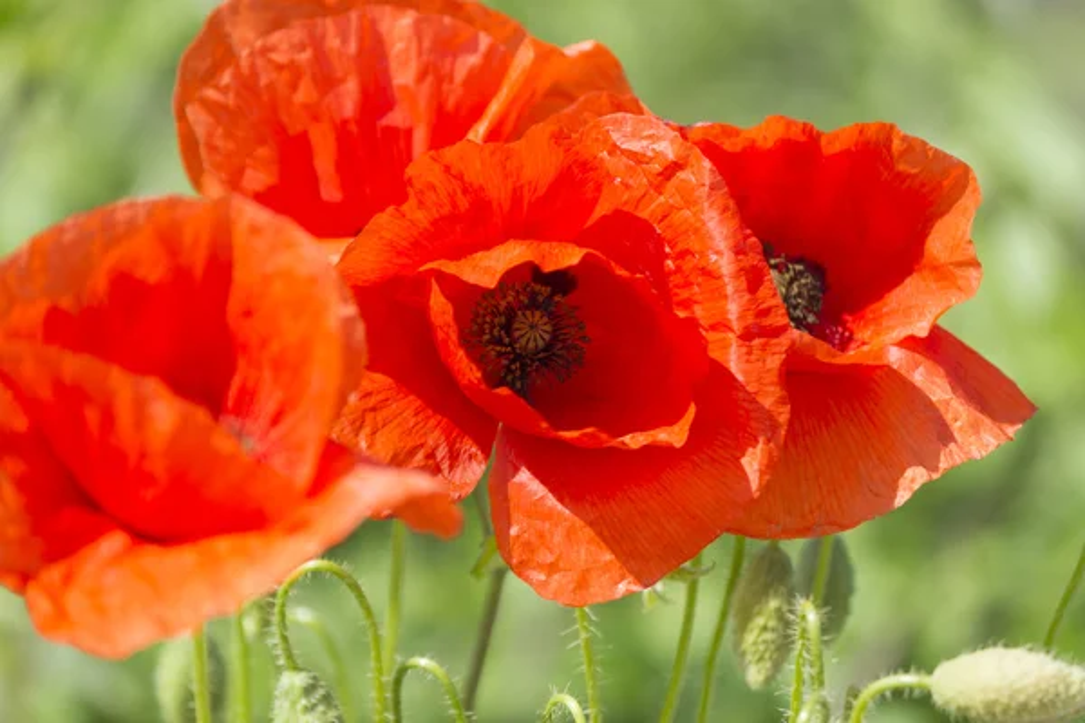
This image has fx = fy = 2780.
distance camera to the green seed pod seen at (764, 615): 44.3 centimeters
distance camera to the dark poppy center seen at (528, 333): 43.1 centimeters
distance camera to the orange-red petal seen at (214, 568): 34.9 centimeters
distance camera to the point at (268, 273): 36.6 centimeters
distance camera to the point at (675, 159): 39.6 centimeters
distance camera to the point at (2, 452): 36.2 centimeters
